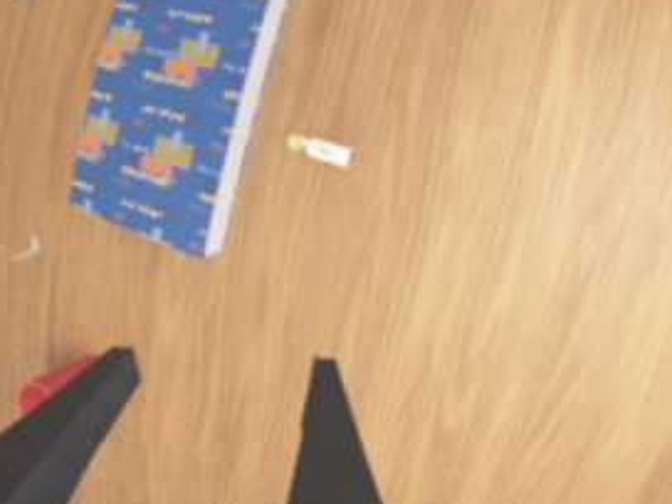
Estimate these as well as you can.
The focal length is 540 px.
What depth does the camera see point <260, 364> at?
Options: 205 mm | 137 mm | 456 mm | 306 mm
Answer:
456 mm
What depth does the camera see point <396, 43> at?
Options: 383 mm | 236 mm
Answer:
383 mm
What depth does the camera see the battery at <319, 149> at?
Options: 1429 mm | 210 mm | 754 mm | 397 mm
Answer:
397 mm
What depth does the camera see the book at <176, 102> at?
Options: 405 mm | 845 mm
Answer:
405 mm
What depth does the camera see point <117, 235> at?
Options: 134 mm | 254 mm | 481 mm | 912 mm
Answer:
481 mm
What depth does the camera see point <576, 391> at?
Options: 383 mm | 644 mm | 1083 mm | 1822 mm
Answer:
383 mm
